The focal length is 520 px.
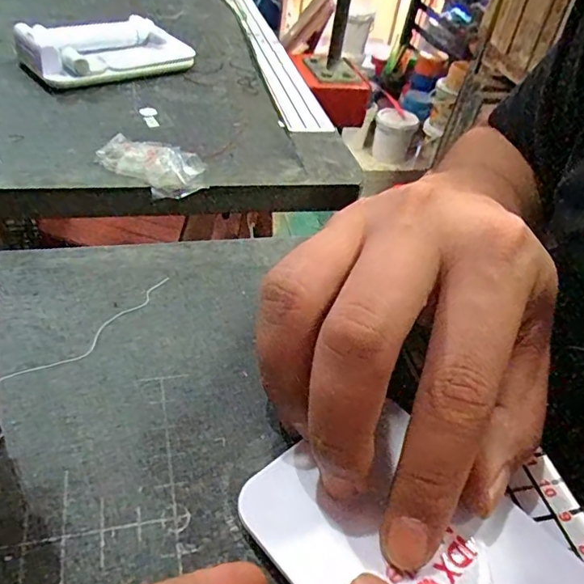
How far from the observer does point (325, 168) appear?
0.30m

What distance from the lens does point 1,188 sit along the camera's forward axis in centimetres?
24.5

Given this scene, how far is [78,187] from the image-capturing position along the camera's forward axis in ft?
0.84

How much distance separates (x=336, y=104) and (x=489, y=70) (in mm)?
1069

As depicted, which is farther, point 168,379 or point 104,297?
point 104,297

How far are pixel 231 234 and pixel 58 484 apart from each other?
171 millimetres

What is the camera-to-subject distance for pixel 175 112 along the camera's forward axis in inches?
13.00

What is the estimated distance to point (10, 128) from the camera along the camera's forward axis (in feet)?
0.93

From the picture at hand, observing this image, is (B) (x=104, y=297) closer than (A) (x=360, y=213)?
No

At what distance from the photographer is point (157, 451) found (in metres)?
0.16

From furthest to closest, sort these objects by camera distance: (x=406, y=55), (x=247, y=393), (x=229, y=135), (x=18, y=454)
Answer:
1. (x=406, y=55)
2. (x=229, y=135)
3. (x=247, y=393)
4. (x=18, y=454)

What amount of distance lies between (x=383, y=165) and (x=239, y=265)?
4.831 feet

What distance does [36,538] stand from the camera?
0.14m

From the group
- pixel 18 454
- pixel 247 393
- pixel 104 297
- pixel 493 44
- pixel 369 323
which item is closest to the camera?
pixel 369 323

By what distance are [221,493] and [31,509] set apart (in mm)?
53

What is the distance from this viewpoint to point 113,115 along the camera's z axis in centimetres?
31.5

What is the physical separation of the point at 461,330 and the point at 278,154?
0.20m

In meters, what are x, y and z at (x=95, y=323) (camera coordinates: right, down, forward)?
(-0.075, 0.012, 0.194)

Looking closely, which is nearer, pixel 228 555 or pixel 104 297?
pixel 228 555

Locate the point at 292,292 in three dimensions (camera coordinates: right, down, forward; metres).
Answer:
(0.000, 0.000, 0.141)

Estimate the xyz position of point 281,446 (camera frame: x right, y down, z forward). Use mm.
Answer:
(-4, 50, 168)

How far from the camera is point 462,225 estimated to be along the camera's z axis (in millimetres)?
147

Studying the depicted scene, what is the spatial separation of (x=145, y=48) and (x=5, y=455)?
0.990 feet
